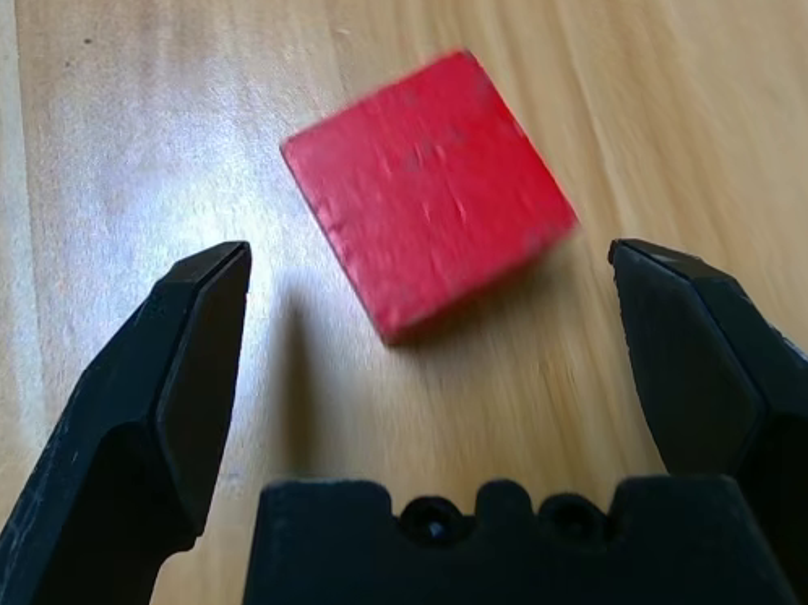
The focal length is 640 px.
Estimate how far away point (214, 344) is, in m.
0.103
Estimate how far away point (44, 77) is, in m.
0.162
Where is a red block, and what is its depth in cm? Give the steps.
Position in the image: (432, 198)
Edge pixels: (373, 95), (484, 286)
Apparent size = √((484 - 373)² + (286 - 95)²) = 221 px
Actual size ≈ 3.9 cm
Depth = focal length · actual size / apparent size = 640 · 3.9 / 221 = 11.3 cm
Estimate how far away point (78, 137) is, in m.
0.158
